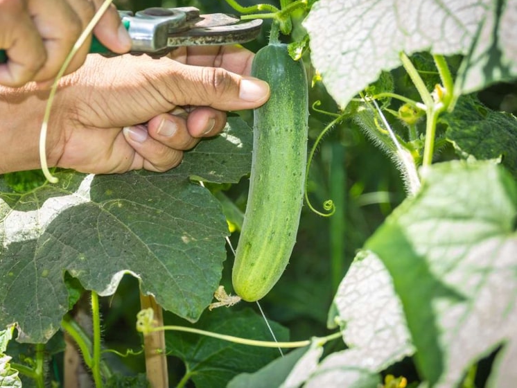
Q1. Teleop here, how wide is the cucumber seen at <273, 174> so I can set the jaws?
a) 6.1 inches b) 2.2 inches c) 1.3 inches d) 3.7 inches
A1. c

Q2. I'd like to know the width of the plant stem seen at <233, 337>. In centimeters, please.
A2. 0.4 centimeters

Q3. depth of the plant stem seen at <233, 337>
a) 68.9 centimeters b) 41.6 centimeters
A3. a

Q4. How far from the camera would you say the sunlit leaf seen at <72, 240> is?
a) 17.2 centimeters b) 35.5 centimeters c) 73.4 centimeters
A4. c

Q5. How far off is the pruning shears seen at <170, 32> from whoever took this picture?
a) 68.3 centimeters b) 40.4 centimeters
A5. a

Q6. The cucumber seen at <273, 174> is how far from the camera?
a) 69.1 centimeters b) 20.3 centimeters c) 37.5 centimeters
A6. a

